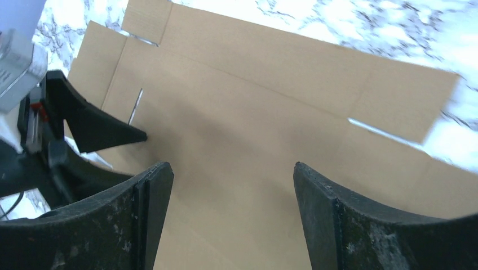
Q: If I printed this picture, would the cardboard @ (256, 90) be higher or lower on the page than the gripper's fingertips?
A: The cardboard @ (256, 90) is higher in the picture.
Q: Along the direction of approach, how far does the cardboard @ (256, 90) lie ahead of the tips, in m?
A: The cardboard @ (256, 90): 0.123 m.
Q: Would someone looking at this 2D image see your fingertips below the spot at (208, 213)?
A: No.
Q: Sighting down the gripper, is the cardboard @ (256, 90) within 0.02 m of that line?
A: No.
